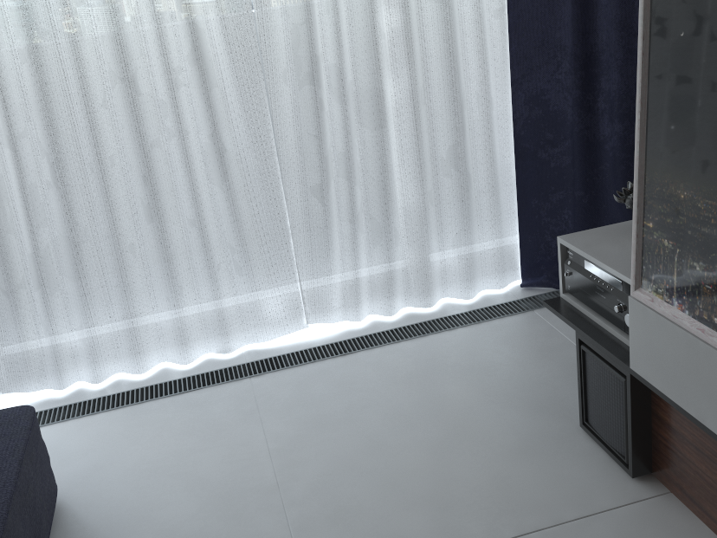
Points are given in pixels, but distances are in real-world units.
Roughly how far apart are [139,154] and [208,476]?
1.07 meters

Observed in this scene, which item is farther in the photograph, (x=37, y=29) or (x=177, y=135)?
(x=177, y=135)

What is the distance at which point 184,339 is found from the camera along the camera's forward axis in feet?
9.14

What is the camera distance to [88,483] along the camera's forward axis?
2.23m

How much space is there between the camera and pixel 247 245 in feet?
8.96

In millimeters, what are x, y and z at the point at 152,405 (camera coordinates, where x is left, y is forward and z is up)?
(698, 2605, -459)

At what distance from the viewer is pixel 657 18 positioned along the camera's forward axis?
1.52m

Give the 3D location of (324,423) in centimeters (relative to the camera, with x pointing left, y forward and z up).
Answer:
(11, 238, -47)

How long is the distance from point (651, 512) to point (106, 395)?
1.79 meters

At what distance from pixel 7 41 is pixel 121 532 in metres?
1.54

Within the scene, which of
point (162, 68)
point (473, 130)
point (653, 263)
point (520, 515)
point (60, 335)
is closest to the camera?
point (653, 263)

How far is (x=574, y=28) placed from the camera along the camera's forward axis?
2841 millimetres

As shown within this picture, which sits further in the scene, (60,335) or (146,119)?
(60,335)

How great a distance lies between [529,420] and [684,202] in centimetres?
92

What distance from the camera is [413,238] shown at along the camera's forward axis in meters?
2.92

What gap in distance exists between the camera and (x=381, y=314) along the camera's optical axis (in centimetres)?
299

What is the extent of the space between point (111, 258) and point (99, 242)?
0.07 meters

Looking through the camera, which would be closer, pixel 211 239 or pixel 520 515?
pixel 520 515

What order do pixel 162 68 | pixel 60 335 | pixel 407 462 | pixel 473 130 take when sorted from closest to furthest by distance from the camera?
pixel 407 462 < pixel 162 68 < pixel 60 335 < pixel 473 130

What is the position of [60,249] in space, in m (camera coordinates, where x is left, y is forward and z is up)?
(1.04, 2.62, 0.07)

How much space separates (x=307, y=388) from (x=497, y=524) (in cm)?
88

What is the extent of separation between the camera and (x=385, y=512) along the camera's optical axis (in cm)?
197

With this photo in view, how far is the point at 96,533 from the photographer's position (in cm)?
203
